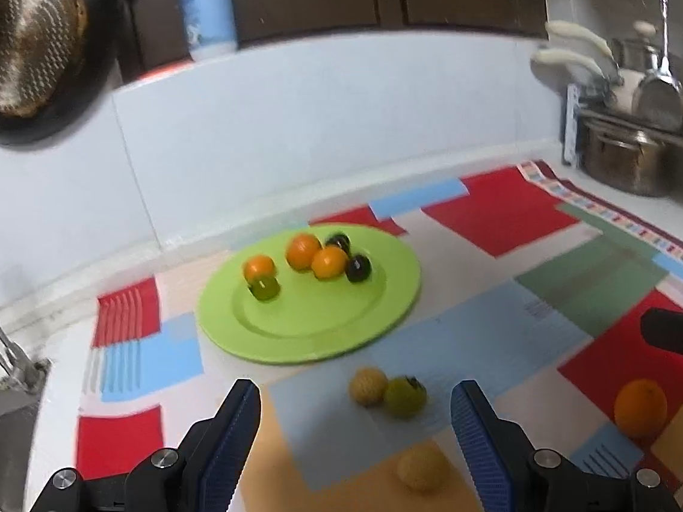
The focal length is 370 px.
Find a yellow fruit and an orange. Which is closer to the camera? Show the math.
Yellow fruit: at (367, 386), depth ≈ 24.1 cm
Orange: at (640, 407), depth ≈ 17.4 cm
Depths: 17.4 < 24.1
Closer to the camera: orange
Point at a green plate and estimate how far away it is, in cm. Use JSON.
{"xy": [372, 308], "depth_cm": 32.5}
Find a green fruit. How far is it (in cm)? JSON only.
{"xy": [405, 396], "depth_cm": 22.7}
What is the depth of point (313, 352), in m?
0.28
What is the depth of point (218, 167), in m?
0.40
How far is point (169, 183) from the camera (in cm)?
38.2
